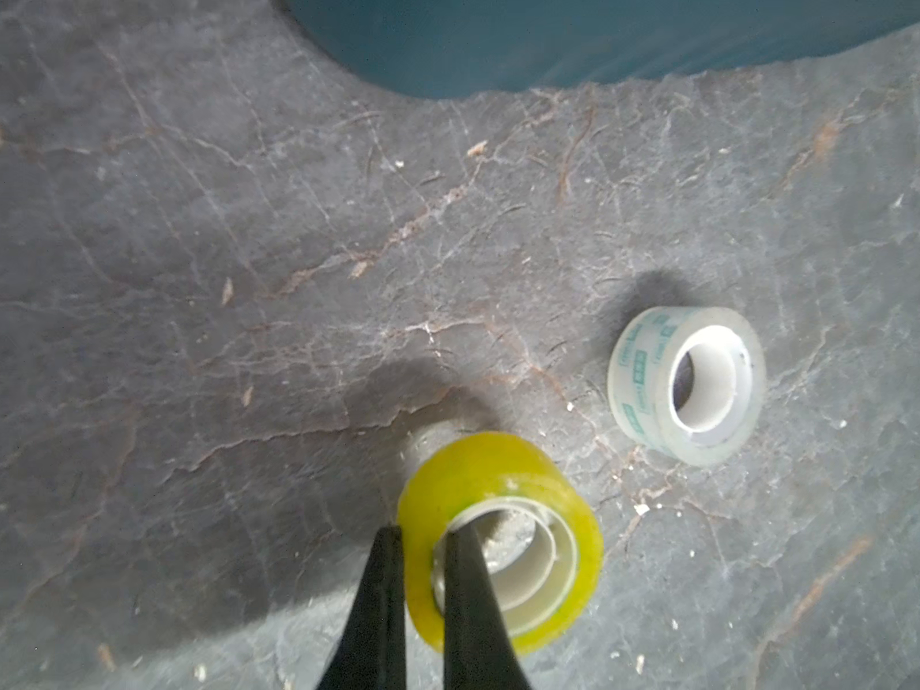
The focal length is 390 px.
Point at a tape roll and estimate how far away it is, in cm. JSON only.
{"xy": [697, 431], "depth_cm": 12.4}
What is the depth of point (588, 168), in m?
0.12
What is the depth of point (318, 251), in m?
0.10
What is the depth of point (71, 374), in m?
0.09
